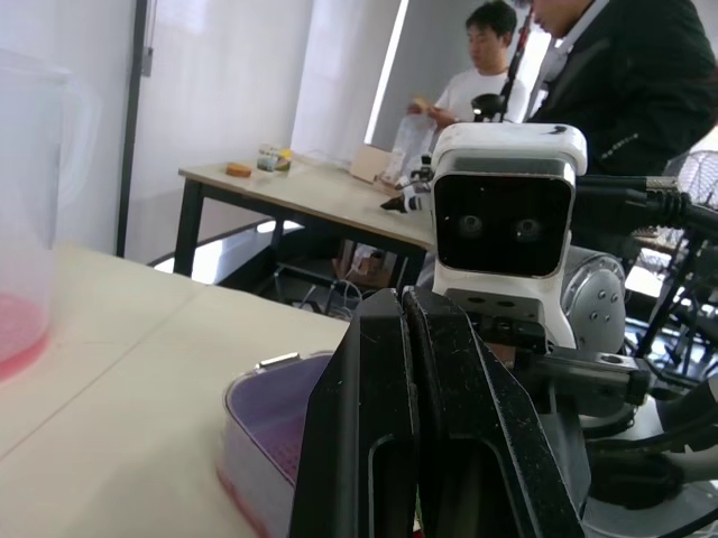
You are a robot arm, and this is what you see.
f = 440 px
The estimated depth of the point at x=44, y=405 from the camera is 14.2 inches.
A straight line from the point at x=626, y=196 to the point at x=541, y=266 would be 1.3 inches long.
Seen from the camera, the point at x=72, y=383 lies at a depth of 15.4 inches.
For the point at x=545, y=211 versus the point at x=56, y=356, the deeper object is the point at x=56, y=356.
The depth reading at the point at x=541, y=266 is 5.9 inches.
